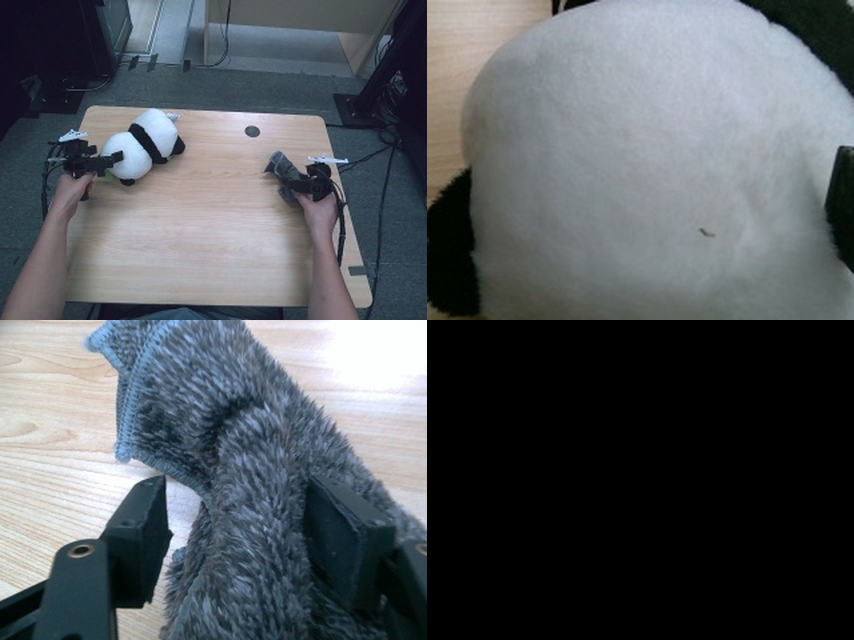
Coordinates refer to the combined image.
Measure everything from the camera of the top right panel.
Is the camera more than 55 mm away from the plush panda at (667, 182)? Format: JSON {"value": true}
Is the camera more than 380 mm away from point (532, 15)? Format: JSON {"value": false}
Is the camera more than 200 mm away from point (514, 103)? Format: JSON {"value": false}
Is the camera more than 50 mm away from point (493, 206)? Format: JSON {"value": true}
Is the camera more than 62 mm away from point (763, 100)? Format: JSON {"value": true}
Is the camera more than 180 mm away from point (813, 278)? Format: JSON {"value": false}
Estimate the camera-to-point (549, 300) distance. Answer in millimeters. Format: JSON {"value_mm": 99}
